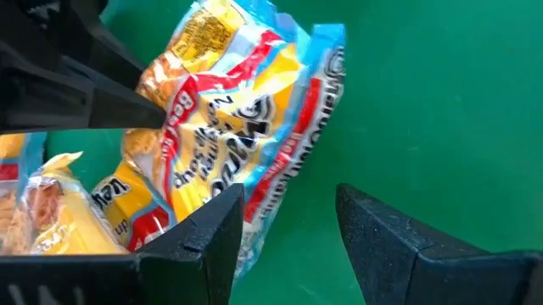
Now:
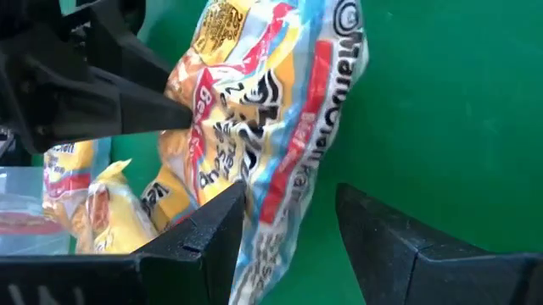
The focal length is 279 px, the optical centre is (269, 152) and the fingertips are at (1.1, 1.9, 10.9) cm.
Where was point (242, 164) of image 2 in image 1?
[224, 169]
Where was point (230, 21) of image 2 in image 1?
[216, 35]
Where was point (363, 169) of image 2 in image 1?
[324, 176]
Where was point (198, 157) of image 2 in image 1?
[172, 157]
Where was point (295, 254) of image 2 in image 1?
[263, 249]
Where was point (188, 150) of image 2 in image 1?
[160, 150]
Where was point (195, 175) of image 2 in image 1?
[167, 175]
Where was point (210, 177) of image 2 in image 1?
[185, 177]
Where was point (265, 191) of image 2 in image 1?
[249, 194]
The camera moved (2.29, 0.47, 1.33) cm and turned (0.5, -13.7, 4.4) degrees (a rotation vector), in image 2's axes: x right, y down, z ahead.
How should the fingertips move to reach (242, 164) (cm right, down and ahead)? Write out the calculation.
Match in image 1: (224, 169)
Lens distortion: small
Without the rotation = (224, 169) rotated by (-0.5, 13.7, -4.4) degrees = (293, 172)
Disparity in x = 293 - 242 = 51 px
Pixels from centre = 293 - 269 = 24 px
Depth = (focal length * move right - pixels from centre * move ahead) / disparity = (279 * 2.29 - 24 * 1.33) / 51 = (638.91 - 31.92) / 51 = 606.99 / 51 = 11.9 cm
Right of the camera = (x - centre x) * depth / focal length = (242 - 269) * 11.9 / 279 = -1.2 cm
Down from the camera = (y - centre y) * depth / focal length = (164 - 152) * 11.9 / 279 = 0.5 cm
Offset = (right, down, depth) - fingertips = (-1.2, 0.5, 11.9) - (1.1, 1.9, 10.9) = (-2.3, -1.4, 1.0) cm
If I closed now, would that point be between the fingertips? maybe
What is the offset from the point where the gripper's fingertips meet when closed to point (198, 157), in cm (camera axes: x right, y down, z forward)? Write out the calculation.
Match in image 1: (172, 157)
Lens distortion: small
Without the rotation = (172, 157) rotated by (-0.5, 13.7, -4.4) degrees = (243, 164)
Disparity in x = 243 - 198 = 45 px
Pixels from centre = 243 - 269 = -26 px
Depth = (focal length * move right - pixels from centre * move ahead) / disparity = (279 * 2.29 - (-26) * 1.33) / 45 = (638.91 - (-34.58)) / 45 = 673.49 / 45 = 15.0 cm
Right of the camera = (x - centre x) * depth / focal length = (198 - 269) * 15.0 / 279 = -3.8 cm
Down from the camera = (y - centre y) * depth / focal length = (157 - 152) * 15.0 / 279 = 0.3 cm
Offset = (right, down, depth) - fingertips = (-3.8, 0.3, 15.0) - (1.1, 1.9, 10.9) = (-4.9, -1.6, 4.1) cm
If I closed now, would that point be between the fingertips? no
